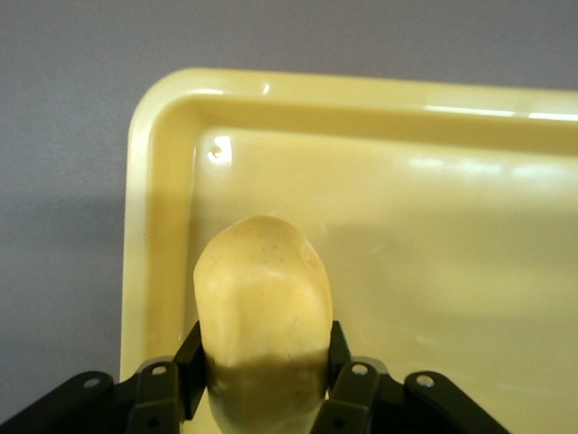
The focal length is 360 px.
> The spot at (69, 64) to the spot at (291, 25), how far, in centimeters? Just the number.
13.6
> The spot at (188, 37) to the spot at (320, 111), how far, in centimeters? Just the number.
8.8
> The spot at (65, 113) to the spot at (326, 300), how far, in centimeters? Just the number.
19.7
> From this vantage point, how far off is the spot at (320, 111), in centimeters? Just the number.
18.6
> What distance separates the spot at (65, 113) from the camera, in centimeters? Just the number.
21.7
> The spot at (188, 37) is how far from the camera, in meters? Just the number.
0.201
